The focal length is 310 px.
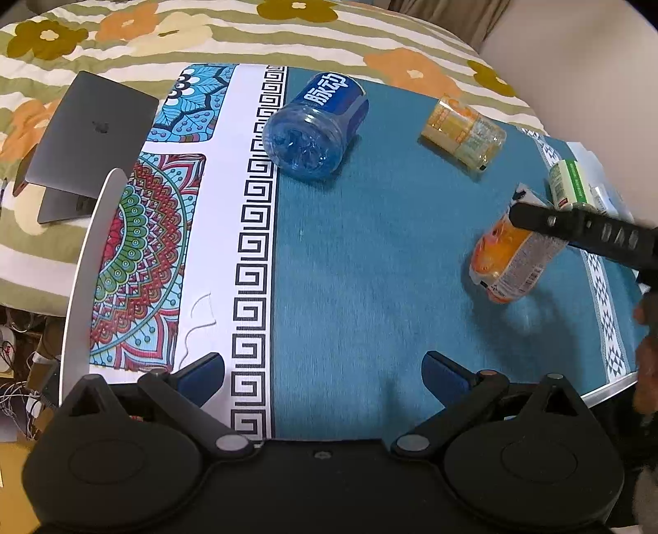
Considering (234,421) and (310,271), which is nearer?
(234,421)

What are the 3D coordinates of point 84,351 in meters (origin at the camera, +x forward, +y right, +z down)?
(0.150, -0.154, 0.043)

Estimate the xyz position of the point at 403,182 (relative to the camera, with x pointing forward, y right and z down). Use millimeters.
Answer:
(265, 74, -95)

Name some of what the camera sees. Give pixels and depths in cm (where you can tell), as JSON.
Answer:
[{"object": "green-labelled cup", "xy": [569, 187], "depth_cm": 27.0}, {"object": "grey laptop", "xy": [88, 143], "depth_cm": 35.0}, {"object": "flowered bedding", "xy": [205, 32]}, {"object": "blue cup", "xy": [316, 127], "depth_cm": 19.7}, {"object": "yellow cup", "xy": [464, 131], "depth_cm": 24.9}, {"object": "table", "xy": [370, 267], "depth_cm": 22.9}]

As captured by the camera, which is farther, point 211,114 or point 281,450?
point 211,114

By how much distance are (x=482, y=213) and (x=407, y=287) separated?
0.130m

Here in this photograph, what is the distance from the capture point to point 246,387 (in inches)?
7.20

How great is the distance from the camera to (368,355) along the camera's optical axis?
20.6 cm

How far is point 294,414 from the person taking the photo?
0.601ft

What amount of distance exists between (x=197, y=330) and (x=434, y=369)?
0.146 m

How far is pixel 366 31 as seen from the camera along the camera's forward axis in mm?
690

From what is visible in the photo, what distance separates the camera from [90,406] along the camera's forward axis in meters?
0.071

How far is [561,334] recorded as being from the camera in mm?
250

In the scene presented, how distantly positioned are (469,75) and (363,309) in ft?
3.185

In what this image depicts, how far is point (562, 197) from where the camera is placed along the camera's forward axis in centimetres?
27.8

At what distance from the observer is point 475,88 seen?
2.298 feet

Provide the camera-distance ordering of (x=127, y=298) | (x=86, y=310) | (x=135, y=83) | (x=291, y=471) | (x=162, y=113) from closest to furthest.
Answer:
(x=291, y=471), (x=86, y=310), (x=127, y=298), (x=162, y=113), (x=135, y=83)

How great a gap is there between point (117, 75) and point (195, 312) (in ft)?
2.446
